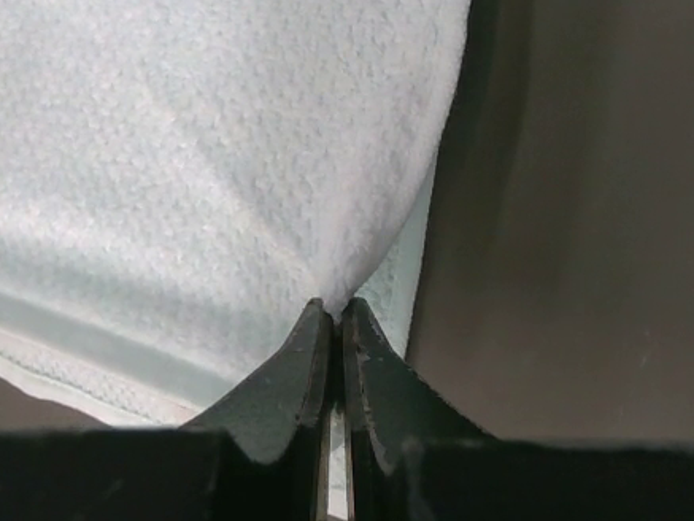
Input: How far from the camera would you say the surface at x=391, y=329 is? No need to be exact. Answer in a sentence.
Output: In this image, the depth of the surface at x=391, y=329 is roughly 17 cm.
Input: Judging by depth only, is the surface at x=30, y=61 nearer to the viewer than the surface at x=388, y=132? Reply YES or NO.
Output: NO
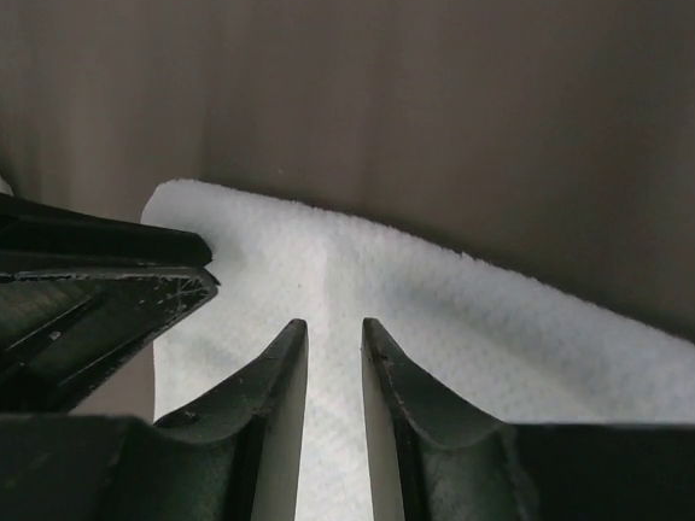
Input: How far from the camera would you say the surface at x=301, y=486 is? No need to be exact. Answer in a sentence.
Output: In this image, the depth of the surface at x=301, y=486 is roughly 20 cm.
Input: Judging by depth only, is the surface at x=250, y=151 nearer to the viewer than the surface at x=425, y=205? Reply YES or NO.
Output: NO
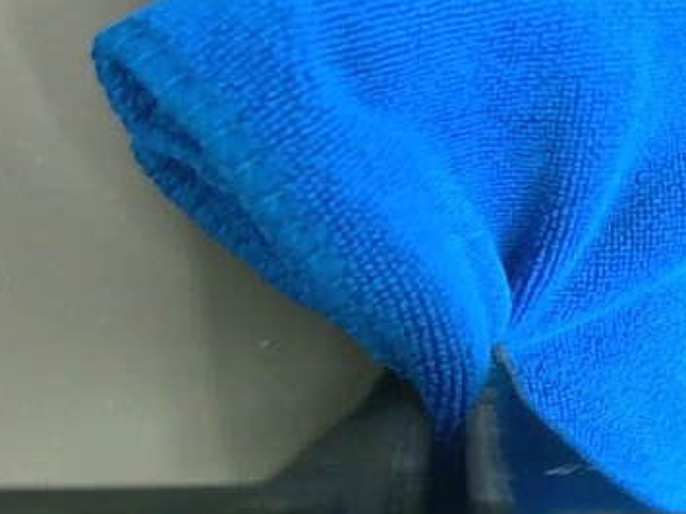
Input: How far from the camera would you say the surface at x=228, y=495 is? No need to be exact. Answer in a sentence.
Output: In this image, the depth of the surface at x=228, y=495 is roughly 4 cm.
